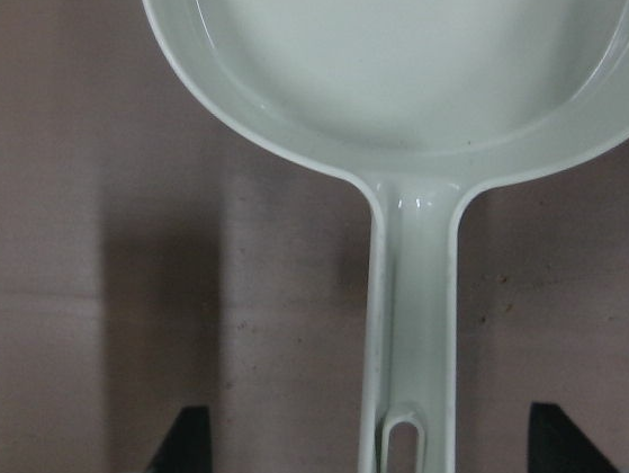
camera-to-point at (x=146, y=394) distance (metres): 0.263
camera-to-point at (x=160, y=28) distance (metres): 0.193
camera-to-point at (x=379, y=137) distance (metres): 0.242
